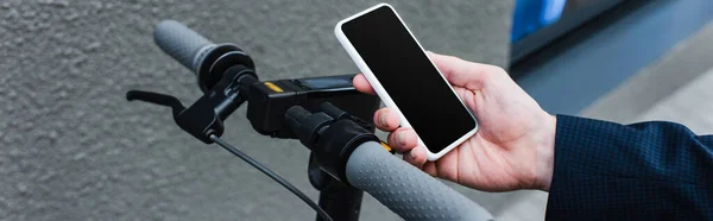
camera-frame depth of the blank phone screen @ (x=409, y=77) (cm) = 102.1
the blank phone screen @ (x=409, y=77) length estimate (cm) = 13.6
